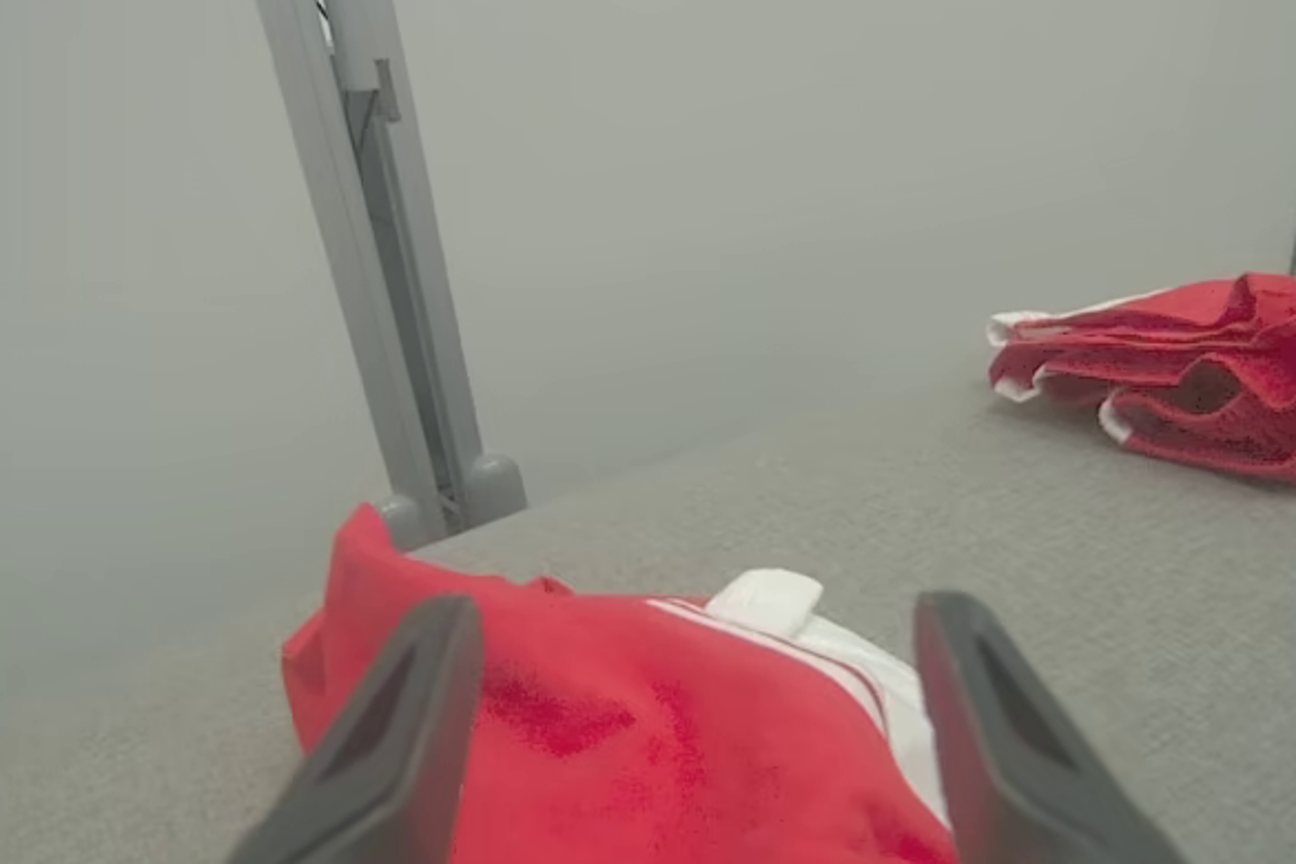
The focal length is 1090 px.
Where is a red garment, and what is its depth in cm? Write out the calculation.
Pixel: (1272, 355)
Endpoints: (1271, 275), (1295, 482)
Apparent size = √((1295 − 1271)² + (482 − 275)²) = 208 px
Actual size ≈ 7.0 cm
Depth = focal length × actual size ÷ apparent size = 1090 × 7.0 ÷ 208 = 36.7 cm
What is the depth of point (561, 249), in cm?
71.9
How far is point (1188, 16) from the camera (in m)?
0.92
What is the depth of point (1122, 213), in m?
0.99
